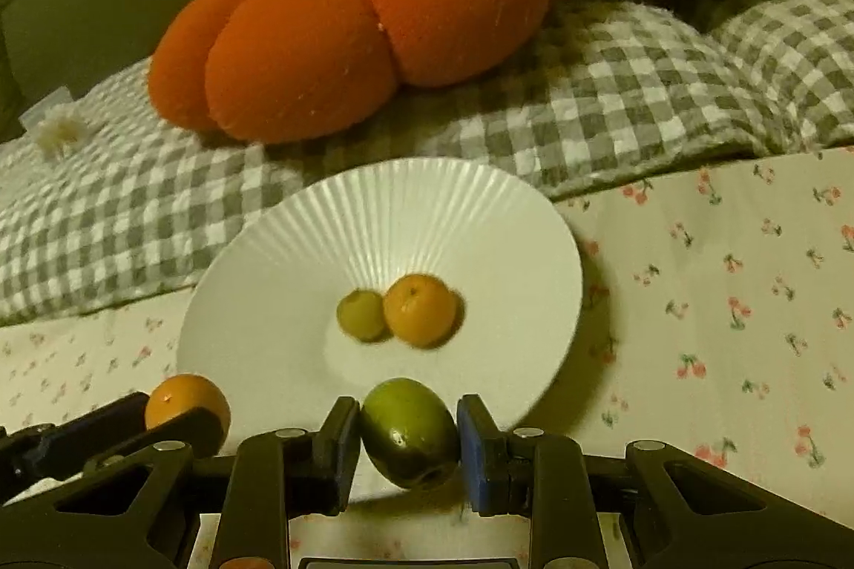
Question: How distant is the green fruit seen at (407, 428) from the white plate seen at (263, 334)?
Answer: The distance is about 7.3 inches.

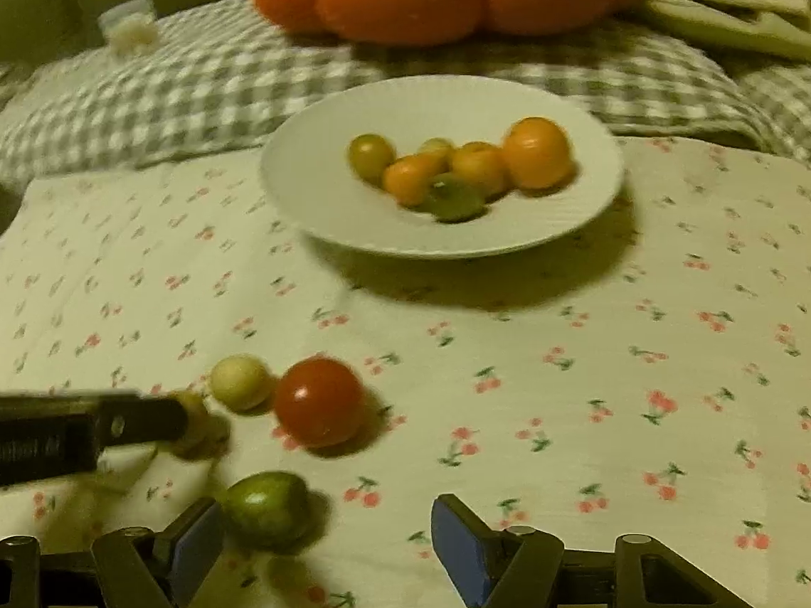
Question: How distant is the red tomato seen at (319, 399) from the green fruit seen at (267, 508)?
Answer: The distance is about 1.8 inches.

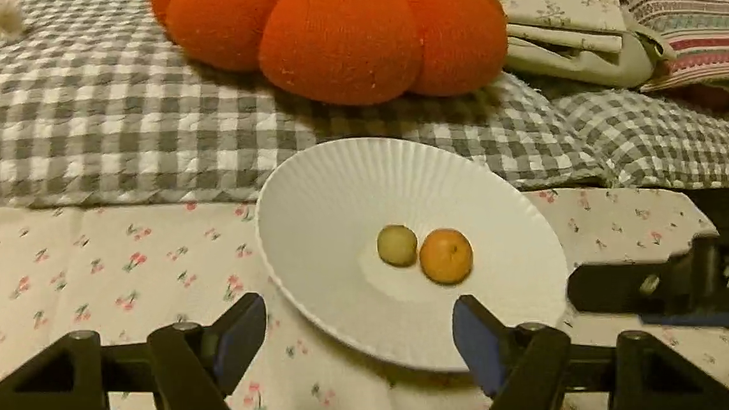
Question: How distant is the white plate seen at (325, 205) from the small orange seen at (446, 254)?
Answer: The distance is about 3.5 inches.

